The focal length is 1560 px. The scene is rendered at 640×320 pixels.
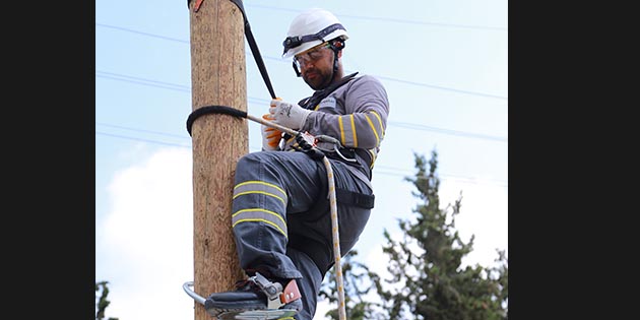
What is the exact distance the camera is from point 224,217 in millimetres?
5647

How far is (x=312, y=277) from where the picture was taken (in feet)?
21.0

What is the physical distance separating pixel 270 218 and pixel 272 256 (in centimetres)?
18

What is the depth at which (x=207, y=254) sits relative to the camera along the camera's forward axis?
18.3 ft

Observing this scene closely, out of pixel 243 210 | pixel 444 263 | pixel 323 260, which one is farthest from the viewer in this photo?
pixel 444 263

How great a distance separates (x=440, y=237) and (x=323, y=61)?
3026 cm

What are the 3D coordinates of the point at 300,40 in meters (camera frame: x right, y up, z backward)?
(-0.09, 0.54, -7.04)

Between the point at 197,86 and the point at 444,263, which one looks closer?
the point at 197,86

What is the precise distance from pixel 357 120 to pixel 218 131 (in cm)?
78

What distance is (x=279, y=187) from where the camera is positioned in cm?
576

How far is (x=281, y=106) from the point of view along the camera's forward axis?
6.39 meters

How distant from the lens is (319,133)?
6.35 metres

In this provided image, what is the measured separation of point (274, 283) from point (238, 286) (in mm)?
148

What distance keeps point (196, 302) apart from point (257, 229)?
0.37 metres

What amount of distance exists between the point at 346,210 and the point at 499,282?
30.6 meters

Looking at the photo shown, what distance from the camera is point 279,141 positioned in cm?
703

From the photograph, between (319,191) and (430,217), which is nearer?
(319,191)

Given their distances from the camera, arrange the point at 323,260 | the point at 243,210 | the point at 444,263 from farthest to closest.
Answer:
1. the point at 444,263
2. the point at 323,260
3. the point at 243,210

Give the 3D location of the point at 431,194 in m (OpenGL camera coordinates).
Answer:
(2.76, -0.86, -38.64)

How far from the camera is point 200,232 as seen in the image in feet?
18.4

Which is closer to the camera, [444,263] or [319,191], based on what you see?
[319,191]

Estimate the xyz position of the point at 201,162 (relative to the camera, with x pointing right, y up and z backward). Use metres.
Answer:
(-0.44, -0.01, -5.74)

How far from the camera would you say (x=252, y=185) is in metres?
5.61
